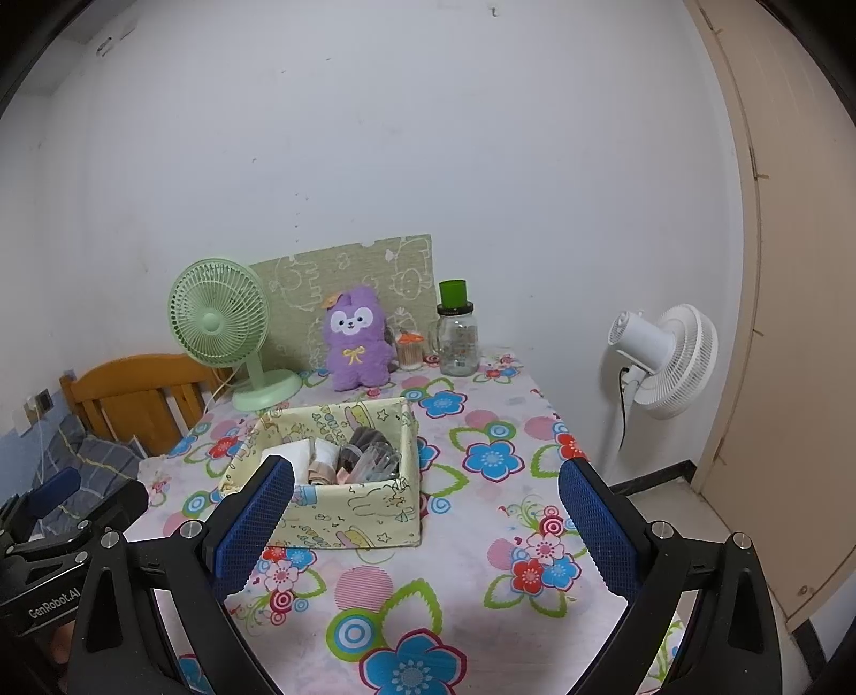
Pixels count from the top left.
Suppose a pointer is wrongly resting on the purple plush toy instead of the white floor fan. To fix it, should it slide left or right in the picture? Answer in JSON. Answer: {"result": "right"}
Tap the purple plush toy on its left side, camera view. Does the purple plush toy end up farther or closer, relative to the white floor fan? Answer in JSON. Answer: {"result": "closer"}
